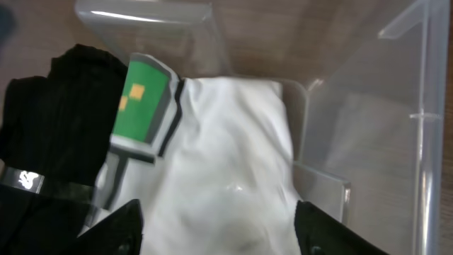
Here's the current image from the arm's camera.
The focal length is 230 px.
quick check: the black garment located at [60, 109] left or right of the tool tip left
how far ahead along the gripper direction is the white garment located at [214, 191]
Give it in inches. roughly 2.0in
How far forward, along the gripper's axis, is the black garment located at [60, 109] from the tips of the jaws? Give it in inches. roughly 3.4in
So if I just push forward from here, do I pass within 0.8in of the white garment located at [214, 191]? True or false? false
As seen by the hand camera, should the hand move up or down to line up on the black garment located at [60, 109]? up
